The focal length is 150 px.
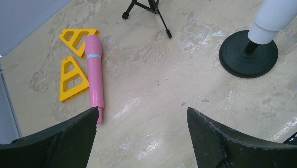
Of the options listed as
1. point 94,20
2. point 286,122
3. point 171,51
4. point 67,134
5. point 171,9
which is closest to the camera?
point 67,134

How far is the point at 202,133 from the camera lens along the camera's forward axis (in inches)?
4.18

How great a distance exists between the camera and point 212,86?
326 millimetres

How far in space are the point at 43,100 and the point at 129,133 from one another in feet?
0.941

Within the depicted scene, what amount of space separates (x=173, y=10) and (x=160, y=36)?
0.274 feet

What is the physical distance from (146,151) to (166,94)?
131mm

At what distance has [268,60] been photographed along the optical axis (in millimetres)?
300

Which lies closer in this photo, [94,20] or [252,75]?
[252,75]

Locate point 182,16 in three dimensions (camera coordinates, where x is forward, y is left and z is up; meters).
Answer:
(0.397, -0.084, 0.184)

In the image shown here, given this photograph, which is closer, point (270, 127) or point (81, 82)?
point (270, 127)

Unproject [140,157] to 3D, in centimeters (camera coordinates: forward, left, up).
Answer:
(32.0, 2.2, -15.4)

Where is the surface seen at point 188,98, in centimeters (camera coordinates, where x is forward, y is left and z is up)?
(33.1, -8.3, -3.0)

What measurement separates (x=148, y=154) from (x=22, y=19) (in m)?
0.618

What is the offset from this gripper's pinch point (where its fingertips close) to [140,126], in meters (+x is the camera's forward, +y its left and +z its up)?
(0.192, 0.017, -0.069)

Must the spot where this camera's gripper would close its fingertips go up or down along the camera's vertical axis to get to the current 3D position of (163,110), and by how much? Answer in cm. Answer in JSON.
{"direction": "down", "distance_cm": 3.3}

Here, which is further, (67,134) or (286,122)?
(286,122)

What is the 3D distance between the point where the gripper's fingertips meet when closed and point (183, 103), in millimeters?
200

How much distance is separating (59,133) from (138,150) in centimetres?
26.9

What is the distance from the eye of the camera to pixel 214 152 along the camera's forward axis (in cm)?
8.8

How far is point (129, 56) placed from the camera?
401mm

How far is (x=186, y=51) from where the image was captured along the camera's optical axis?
0.365 meters

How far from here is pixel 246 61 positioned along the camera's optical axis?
0.309m

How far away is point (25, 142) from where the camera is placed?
6.7 cm

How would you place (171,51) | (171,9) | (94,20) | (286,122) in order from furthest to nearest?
1. (94,20)
2. (171,9)
3. (171,51)
4. (286,122)

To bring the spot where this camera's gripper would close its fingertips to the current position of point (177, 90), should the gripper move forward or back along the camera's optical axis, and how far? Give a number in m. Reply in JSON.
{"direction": "forward", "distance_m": 0.193}

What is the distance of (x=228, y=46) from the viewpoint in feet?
1.077

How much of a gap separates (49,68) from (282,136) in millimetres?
605
